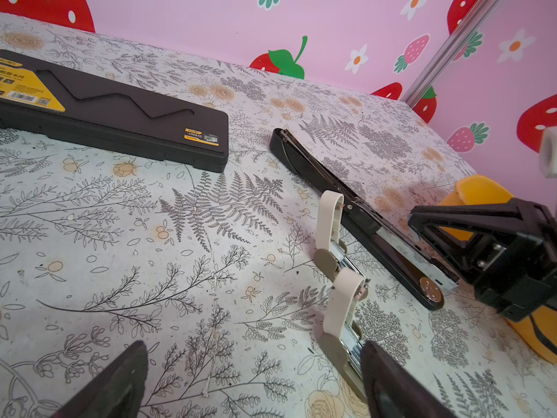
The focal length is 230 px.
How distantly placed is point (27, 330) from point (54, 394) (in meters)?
0.04

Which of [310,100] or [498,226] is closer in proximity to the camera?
[498,226]

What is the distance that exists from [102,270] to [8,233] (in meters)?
0.07

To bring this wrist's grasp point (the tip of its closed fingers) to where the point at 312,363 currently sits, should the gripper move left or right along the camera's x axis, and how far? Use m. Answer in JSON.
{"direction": "right", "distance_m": 0.038}

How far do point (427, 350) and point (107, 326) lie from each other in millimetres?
295

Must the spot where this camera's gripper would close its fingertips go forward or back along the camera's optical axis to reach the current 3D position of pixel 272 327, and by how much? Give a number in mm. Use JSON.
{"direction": "forward", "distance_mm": 105}

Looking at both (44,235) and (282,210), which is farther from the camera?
(282,210)

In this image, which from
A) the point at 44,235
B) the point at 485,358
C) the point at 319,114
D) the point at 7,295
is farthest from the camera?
the point at 319,114

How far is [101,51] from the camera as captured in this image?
0.33m

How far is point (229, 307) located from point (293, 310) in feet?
0.20

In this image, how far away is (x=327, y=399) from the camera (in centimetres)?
18.1

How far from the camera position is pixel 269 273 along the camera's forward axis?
226 millimetres

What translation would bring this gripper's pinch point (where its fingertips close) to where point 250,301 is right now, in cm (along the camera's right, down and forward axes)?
(-1.6, 2.2, 11.1)

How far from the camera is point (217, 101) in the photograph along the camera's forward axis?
0.37 meters

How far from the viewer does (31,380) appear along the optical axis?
11.9cm

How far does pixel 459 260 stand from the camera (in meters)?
0.25

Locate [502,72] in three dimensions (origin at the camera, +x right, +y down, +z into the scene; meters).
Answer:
(0.541, -0.310, 0.642)

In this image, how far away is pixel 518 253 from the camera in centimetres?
21.4

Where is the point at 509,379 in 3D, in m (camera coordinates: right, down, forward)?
(0.249, 0.173, 0.271)

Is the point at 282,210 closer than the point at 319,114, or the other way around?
the point at 282,210

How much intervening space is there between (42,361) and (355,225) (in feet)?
1.00

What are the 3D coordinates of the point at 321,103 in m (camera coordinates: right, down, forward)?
(0.088, -0.209, 0.522)

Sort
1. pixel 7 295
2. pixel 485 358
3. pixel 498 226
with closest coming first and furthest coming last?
pixel 7 295, pixel 498 226, pixel 485 358

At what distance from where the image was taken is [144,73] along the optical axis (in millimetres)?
340

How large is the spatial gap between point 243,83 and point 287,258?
1.116 ft

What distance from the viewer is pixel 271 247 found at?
0.24 meters

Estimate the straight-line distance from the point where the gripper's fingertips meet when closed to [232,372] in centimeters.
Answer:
9.7
